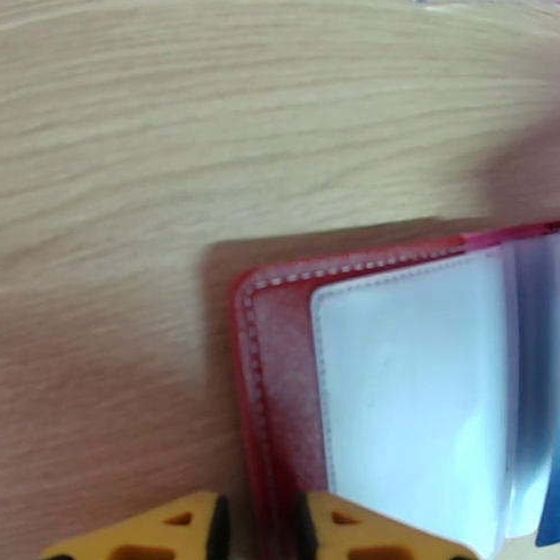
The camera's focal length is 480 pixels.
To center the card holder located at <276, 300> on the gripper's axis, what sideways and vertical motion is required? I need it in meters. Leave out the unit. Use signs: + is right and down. [0.002, -0.038]
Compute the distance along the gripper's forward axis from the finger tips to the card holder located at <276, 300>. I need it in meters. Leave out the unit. 0.020
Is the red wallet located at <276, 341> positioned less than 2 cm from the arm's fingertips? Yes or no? No
